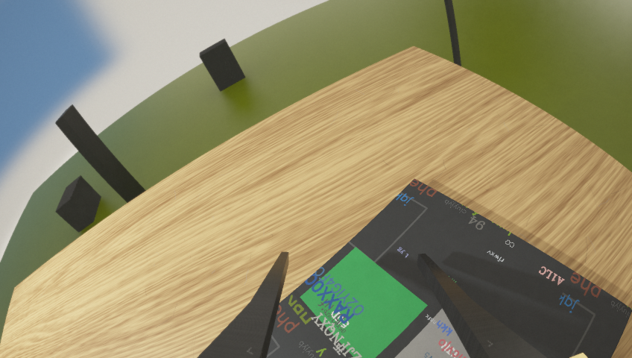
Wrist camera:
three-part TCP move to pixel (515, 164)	right 12.4 cm, up 4.2 cm, forward 5.2 cm
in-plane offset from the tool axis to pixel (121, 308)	left 20.3 cm, down 9.4 cm
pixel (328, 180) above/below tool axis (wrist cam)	up 2.0 cm
